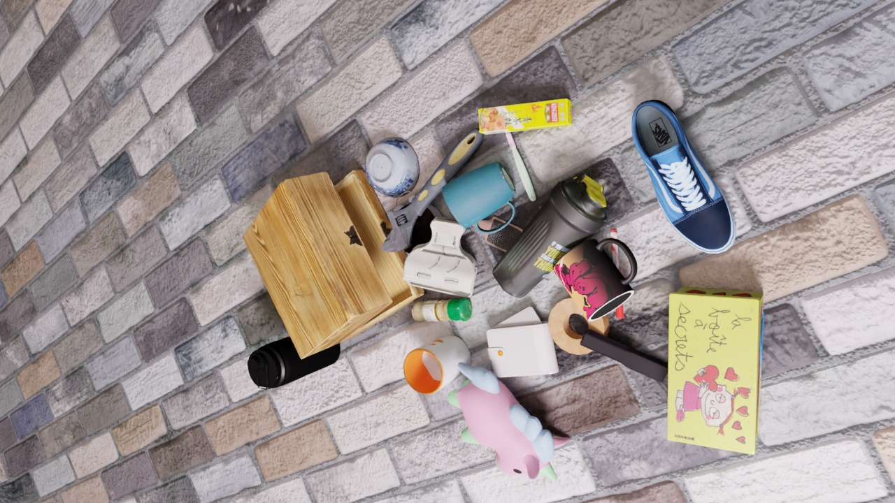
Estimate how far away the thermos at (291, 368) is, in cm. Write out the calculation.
Edge pixels: (252, 380), (339, 344)
Real size across the view ≈ 18.5 cm
Apparent size = √((339 − 252)² + (380 − 344)²) = 94 px
Focal length ≈ 640 px
Distance = focal length × real size ÷ apparent size = 640 × 18.5 ÷ 94 = 126.0 cm
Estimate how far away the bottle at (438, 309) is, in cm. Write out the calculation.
Edge pixels: (411, 310), (472, 309)
Real size across the view ≈ 11.0 cm
Apparent size = √((472 − 411)² + (310 − 309)²) = 61 px
Distance = focal length × real size ÷ apparent size = 640 × 11.0 ÷ 61 = 115.4 cm
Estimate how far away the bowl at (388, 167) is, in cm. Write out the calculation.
Edge pixels: (393, 137), (393, 197)
Real size across the view ≈ 11.1 cm
Apparent size = 197 − 137 = 60 px
Distance = focal length × real size ÷ apparent size = 640 × 11.1 ÷ 60 = 118.4 cm
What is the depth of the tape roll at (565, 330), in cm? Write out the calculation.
Edge pixels: (553, 306), (606, 334)
Real size across the view ≈ 9.8 cm
Apparent size = √((606 − 553)² + (334 − 306)²) = 60 px
Distance = focal length × real size ÷ apparent size = 640 × 9.8 ÷ 60 = 104.5 cm
